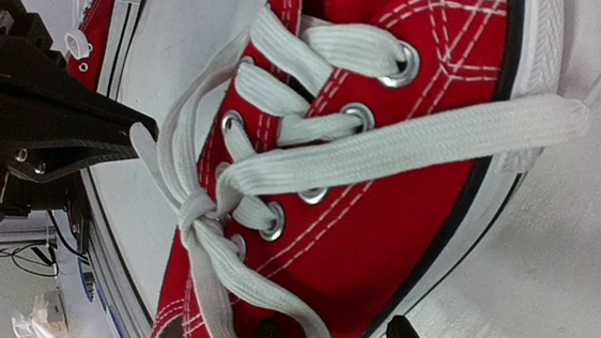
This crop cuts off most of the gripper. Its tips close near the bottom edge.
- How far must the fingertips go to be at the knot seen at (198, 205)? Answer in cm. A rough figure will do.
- Roughly 5 centimetres.
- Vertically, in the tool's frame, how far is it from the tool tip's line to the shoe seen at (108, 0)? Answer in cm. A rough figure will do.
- 8 centimetres up in the wrist view.
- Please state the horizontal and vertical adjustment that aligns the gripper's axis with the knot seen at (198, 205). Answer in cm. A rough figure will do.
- It's 4 centimetres left and 3 centimetres up in the gripper's frame.
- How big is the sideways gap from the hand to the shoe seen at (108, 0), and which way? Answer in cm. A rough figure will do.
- I'd say 20 centimetres left.
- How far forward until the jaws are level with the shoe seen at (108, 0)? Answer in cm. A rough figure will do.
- It's 23 centimetres.
